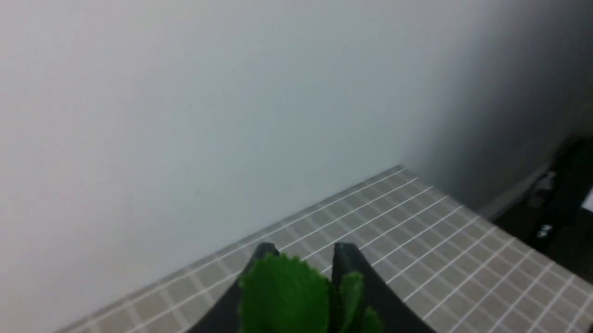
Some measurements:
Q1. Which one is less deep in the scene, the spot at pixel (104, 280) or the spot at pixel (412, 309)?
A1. the spot at pixel (104, 280)

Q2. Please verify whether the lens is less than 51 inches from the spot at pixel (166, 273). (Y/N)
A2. Y

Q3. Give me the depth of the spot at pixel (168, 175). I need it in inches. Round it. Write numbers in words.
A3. twenty inches

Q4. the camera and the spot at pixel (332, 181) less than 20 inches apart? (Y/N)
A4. N

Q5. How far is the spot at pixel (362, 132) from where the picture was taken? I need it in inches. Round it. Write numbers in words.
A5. twenty-nine inches

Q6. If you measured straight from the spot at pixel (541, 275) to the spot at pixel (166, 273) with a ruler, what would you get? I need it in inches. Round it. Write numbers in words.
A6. twenty-six inches

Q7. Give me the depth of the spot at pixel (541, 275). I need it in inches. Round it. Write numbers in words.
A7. thirty-one inches

